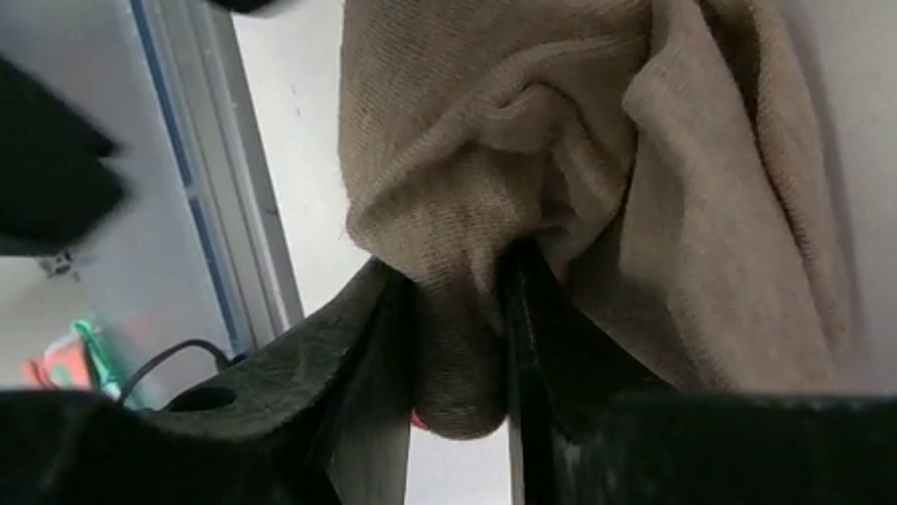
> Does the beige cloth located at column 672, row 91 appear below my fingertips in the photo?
No.
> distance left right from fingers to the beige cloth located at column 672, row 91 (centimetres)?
Approximately 2.8 centimetres right.
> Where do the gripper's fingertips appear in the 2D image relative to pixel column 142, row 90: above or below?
The gripper's fingertips appear below pixel column 142, row 90 in the 2D image.
